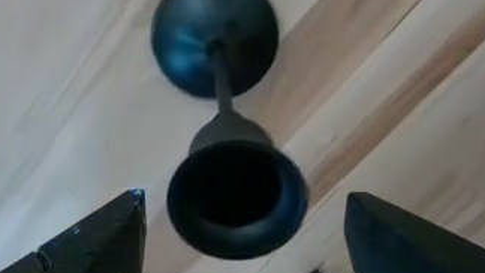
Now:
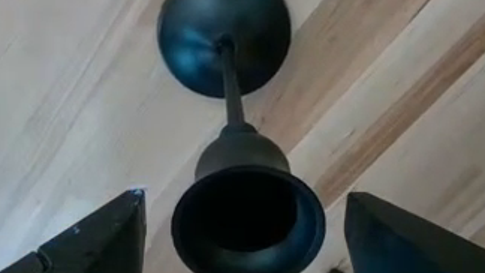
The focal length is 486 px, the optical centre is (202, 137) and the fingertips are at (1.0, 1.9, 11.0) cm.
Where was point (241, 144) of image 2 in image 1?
[231, 125]
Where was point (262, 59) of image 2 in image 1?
[251, 62]
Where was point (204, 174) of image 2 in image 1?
[196, 149]
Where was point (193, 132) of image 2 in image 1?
[185, 132]
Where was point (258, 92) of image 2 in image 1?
[247, 93]
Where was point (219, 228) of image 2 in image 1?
[210, 203]
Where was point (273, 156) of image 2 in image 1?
[261, 136]
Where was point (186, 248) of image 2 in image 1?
[180, 220]
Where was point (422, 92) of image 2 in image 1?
[402, 100]
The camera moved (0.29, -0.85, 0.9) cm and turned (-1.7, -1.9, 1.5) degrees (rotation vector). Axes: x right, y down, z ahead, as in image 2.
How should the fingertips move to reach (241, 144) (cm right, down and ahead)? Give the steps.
In image 1: (231, 125)
Lens distortion: small
Without the rotation = (231, 125) rotated by (1.7, 1.9, -1.5) degrees = (247, 110)
Parallax in y = 110 - 144 = -34 px
Pixels from centre = 110 - 137 = -27 px
Depth = (focal length * move down - pixels from centre * move ahead) / parallax = (486 * (-0.85) - (-27) * 0.9) / (-34) = (-413.1 - (-24.3)) / (-34) = -388.8 / (-34) = 11.4 cm
Right of the camera = (x - centre x) * depth / focal length = (241 - 202) * 11.4 / 486 = 0.9 cm
Down from the camera = (y - centre y) * depth / focal length = (144 - 137) * 11.4 / 486 = 0.2 cm
Offset = (right, down, depth) - fingertips = (0.9, 0.2, 11.4) - (1.0, 1.9, 11.0) = (-0.1, -1.7, 0.4) cm
If I closed now, would that point be between the fingertips? maybe
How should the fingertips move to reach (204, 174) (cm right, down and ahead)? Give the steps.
In image 1: (196, 149)
Lens distortion: small
Without the rotation = (196, 149) rotated by (1.7, 1.9, -1.5) degrees = (212, 135)
Parallax in y = 135 - 174 = -39 px
Pixels from centre = 135 - 137 = -2 px
Depth = (focal length * move down - pixels from centre * move ahead) / parallax = (486 * (-0.85) - (-2) * 0.9) / (-39) = (-413.1 - (-1.8)) / (-39) = -411.3 / (-39) = 10.5 cm
Right of the camera = (x - centre x) * depth / focal length = (204 - 202) * 10.5 / 486 = 0.0 cm
Down from the camera = (y - centre y) * depth / focal length = (174 - 137) * 10.5 / 486 = 0.8 cm
Offset = (right, down, depth) - fingertips = (0.0, 0.8, 10.5) - (1.0, 1.9, 11.0) = (-1.0, -1.1, -0.5) cm
If I closed now, would that point be between the fingertips? maybe
